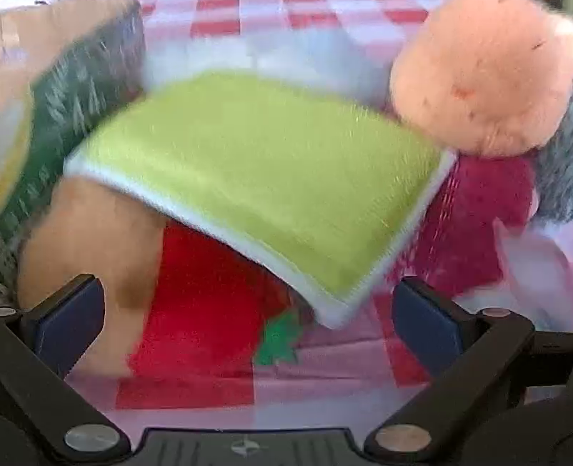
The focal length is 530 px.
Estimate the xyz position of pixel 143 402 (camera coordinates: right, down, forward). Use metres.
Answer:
(-0.046, 0.057, 0.166)

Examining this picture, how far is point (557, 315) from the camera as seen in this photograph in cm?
18.1

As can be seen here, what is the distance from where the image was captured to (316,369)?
17.4 centimetres

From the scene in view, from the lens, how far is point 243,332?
7.36 inches

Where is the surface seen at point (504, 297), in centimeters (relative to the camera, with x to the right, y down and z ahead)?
(8.3, 2.7, 19.2)

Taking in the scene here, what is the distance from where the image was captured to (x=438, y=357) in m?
0.110

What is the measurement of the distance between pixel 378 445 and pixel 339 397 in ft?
0.338

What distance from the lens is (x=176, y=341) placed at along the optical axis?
18.5cm

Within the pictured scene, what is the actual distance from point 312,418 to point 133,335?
0.071m

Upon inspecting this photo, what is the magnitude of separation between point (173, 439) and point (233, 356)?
0.118 metres

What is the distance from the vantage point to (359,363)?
0.571 feet

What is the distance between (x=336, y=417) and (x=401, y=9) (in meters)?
0.394

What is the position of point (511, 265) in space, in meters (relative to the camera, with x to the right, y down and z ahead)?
(0.091, 0.015, 0.203)

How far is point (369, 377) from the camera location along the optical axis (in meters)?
0.169

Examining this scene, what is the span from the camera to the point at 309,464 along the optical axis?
60mm

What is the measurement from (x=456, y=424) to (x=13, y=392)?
0.209ft

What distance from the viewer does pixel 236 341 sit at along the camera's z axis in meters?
0.184
